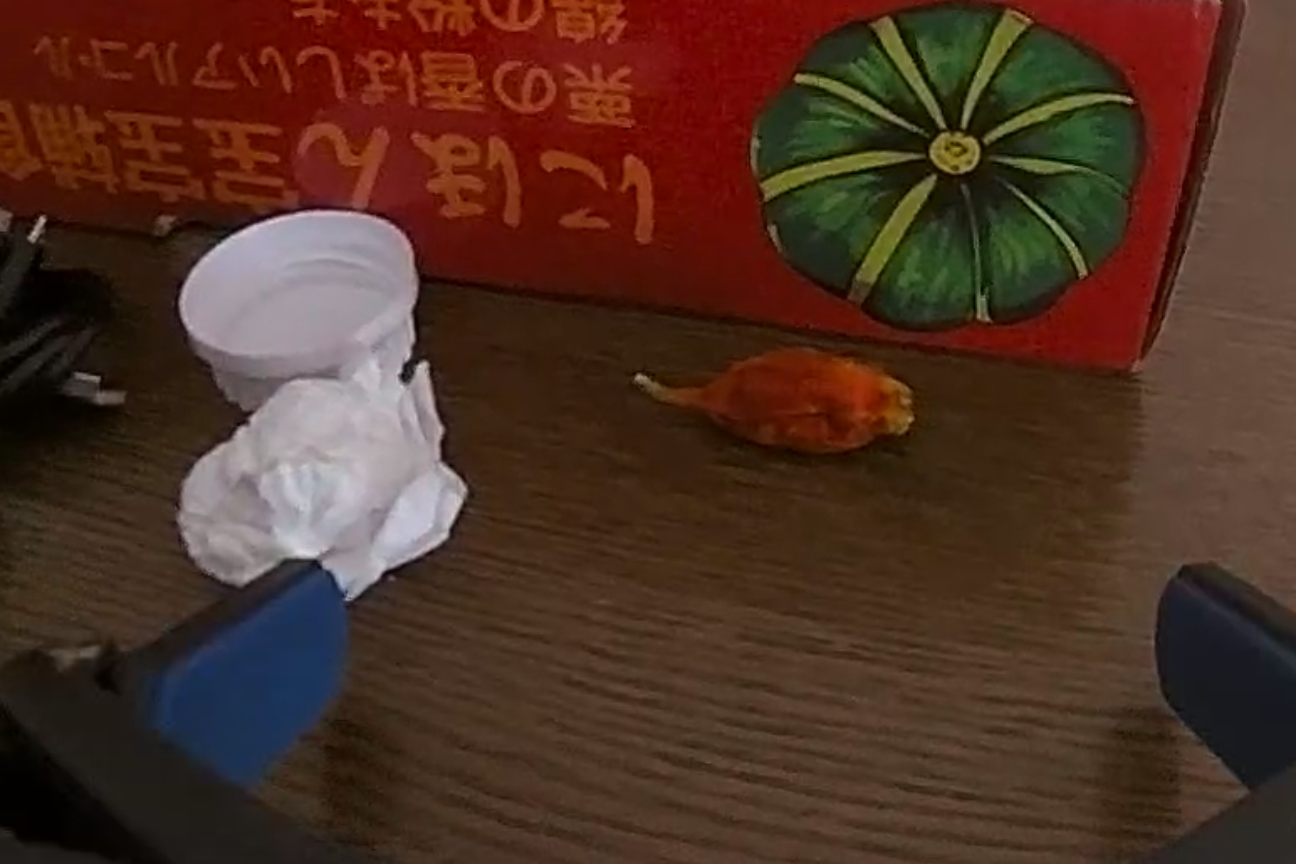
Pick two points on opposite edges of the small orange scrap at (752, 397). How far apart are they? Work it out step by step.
Real size ~ 4.4 cm
Opposite edges: (638, 387), (915, 412)
Size in pixels = sqrt((915 - 638)**2 + (412 - 387)**2) = 278 px
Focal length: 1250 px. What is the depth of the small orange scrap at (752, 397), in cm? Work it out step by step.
Depth = focal length * real size / size in pixels = 1250 * 4.4 / 278 = 19.8 cm
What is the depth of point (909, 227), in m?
0.196
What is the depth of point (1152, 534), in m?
0.180
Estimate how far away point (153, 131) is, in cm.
21.7
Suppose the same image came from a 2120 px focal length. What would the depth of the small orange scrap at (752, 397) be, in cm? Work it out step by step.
Depth = focal length * real size / size in pixels = 2120 * 4.4 / 278 = 33.6 cm
